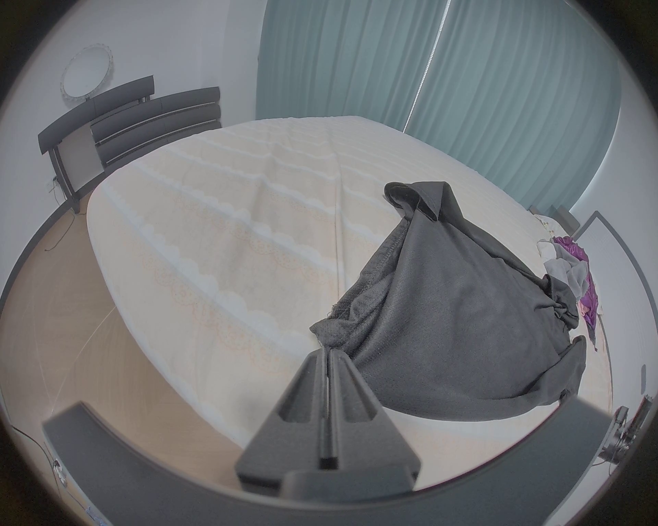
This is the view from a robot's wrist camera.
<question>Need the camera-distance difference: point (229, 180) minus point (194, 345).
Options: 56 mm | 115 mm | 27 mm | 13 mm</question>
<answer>115 mm</answer>
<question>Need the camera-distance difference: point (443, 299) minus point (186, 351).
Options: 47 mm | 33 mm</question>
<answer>47 mm</answer>
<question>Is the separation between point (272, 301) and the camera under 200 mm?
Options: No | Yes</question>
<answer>Yes</answer>
